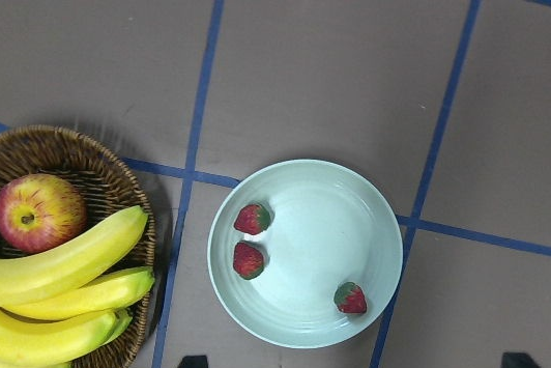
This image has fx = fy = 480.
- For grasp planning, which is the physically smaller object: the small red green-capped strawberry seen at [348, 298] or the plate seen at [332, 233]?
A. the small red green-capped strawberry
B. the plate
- A.
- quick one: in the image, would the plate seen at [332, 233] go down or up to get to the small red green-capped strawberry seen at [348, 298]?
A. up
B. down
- B.
